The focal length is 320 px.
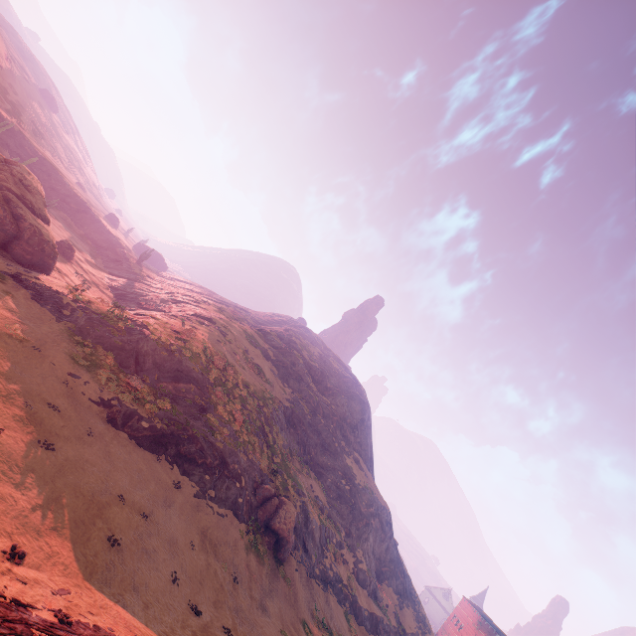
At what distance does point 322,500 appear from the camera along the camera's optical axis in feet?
128

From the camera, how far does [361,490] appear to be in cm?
4725

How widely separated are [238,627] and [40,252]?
27.7 m

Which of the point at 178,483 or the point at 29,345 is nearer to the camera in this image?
the point at 29,345

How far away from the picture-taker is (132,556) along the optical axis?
13320 millimetres

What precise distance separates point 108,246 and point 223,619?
64433 mm

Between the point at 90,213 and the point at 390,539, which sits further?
the point at 90,213

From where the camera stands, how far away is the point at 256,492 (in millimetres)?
26484

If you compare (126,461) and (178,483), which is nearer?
(126,461)

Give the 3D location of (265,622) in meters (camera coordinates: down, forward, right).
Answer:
(17.42, 18.19, -2.98)

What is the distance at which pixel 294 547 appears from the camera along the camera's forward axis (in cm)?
2809

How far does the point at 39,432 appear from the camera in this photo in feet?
45.2

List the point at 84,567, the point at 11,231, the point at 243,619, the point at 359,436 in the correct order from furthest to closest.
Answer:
1. the point at 359,436
2. the point at 11,231
3. the point at 243,619
4. the point at 84,567

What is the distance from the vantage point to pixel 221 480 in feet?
77.2

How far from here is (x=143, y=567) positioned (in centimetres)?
1338

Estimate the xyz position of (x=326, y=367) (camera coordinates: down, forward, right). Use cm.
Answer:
(1028, 6644, 176)

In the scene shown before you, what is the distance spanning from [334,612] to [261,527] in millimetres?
11993

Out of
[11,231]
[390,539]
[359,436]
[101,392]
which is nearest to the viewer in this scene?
[101,392]

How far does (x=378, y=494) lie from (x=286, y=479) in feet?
85.6

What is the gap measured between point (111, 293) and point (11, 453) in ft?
122

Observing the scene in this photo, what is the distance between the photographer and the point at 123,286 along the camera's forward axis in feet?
156

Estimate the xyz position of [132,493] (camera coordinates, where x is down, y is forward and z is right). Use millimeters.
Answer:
(9040, 16391, -9553)

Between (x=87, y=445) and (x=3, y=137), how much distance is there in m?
64.8
